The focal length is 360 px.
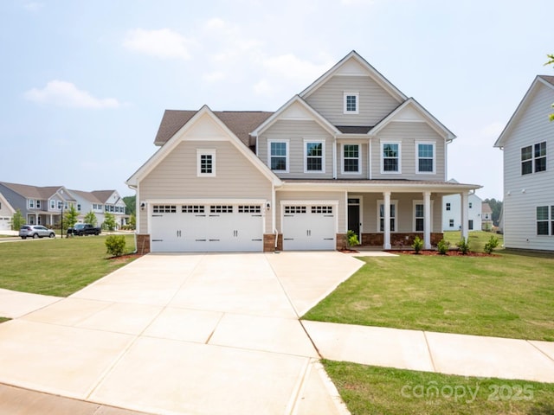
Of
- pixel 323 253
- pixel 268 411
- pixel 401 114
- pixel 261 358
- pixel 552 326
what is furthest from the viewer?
pixel 401 114

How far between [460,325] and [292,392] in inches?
157

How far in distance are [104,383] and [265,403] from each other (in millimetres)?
2028

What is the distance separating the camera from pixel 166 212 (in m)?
17.9

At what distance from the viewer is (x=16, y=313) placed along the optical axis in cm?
709

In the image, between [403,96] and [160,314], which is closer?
[160,314]

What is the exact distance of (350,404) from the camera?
3.86 metres

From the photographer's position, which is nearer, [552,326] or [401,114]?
[552,326]

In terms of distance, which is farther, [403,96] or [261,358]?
[403,96]

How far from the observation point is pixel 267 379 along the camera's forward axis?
4520 mm

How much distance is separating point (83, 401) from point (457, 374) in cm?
456

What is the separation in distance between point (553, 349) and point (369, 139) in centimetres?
1666

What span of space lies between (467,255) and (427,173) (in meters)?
5.78

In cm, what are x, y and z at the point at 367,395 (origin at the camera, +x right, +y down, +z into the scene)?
(102, 212, 404)

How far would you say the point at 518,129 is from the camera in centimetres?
2133

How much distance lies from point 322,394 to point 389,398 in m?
0.74

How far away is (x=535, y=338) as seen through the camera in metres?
6.02

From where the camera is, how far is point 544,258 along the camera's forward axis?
16797 mm

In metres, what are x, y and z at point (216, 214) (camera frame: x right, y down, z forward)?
(-3.03, 0.37, 18.08)

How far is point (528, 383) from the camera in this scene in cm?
446

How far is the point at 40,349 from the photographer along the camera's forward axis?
534cm

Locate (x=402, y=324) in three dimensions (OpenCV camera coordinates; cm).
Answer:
(230, 216, 659)

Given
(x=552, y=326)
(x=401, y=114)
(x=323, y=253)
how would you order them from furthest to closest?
(x=401, y=114), (x=323, y=253), (x=552, y=326)
